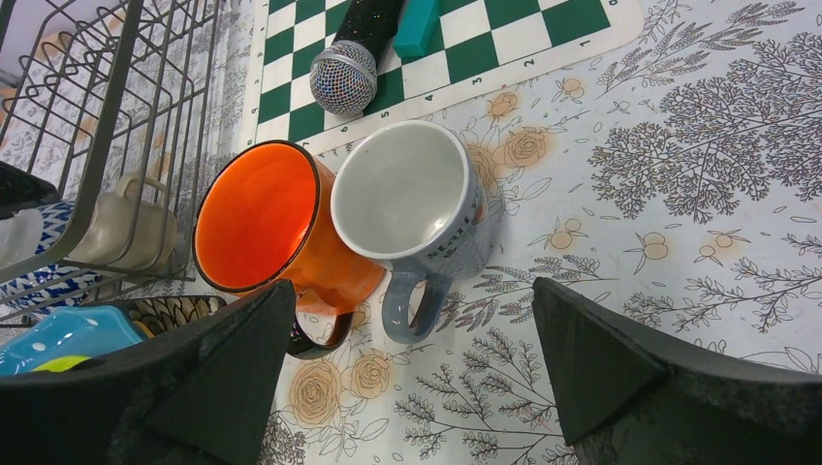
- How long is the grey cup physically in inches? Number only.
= 3.4
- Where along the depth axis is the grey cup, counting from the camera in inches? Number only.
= 9.3
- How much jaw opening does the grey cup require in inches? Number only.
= 2.4
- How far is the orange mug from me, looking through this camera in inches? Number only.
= 10.7
